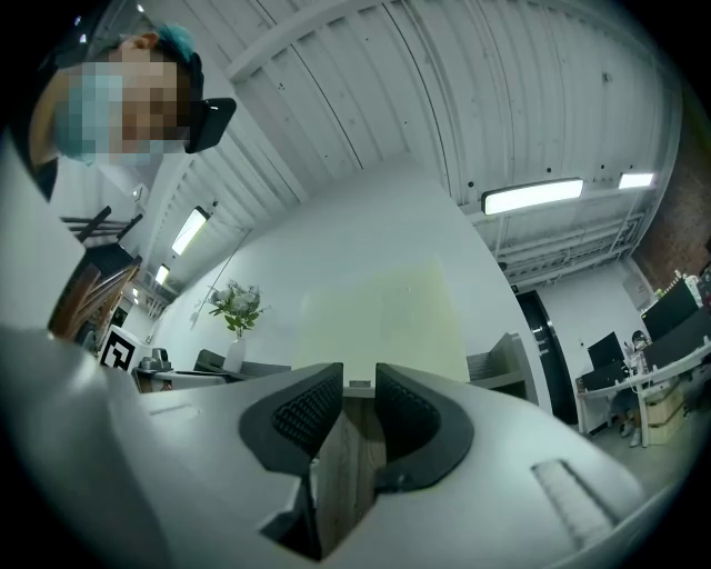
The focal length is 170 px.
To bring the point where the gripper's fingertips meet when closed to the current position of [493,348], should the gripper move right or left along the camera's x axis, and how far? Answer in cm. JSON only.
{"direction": "right", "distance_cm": 24.1}

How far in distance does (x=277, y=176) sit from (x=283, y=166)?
1.184 feet

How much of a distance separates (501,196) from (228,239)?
125.28 inches

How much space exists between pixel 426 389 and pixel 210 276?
246.8 centimetres

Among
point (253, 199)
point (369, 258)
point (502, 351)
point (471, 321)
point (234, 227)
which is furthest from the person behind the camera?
point (234, 227)

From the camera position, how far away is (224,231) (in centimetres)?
192.2

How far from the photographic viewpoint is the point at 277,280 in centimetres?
77.5

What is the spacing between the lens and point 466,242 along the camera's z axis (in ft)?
1.426

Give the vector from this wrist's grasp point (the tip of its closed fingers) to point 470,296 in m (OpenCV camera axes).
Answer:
(0.265, -0.020, 0.239)

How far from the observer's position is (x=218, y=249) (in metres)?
2.163

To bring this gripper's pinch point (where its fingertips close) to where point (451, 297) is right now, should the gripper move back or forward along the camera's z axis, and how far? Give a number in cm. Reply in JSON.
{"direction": "forward", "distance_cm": 25.8}

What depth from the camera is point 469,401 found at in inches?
2.17

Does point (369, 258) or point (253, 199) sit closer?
point (369, 258)

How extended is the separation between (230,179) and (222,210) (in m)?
0.476

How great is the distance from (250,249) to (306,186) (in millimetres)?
774

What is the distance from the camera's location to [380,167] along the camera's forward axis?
3.927ft

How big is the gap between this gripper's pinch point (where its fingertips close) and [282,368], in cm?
43.9

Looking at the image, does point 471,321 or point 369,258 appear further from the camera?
point 369,258

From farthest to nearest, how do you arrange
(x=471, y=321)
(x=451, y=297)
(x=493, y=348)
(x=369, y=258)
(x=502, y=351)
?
(x=369, y=258) > (x=451, y=297) > (x=471, y=321) > (x=493, y=348) > (x=502, y=351)

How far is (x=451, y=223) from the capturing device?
0.503m

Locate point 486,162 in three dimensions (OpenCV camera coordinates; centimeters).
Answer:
(120.4, -112.7, 115.7)

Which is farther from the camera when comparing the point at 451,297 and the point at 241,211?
the point at 241,211

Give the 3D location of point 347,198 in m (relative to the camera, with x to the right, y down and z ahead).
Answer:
(-0.075, -0.547, 1.030)

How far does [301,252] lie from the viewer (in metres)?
0.835

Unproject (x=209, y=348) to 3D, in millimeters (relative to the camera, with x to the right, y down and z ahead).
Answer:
(-841, 375, 724)

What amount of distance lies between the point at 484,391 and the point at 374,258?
0.521 meters

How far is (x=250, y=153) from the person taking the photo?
1.241 meters
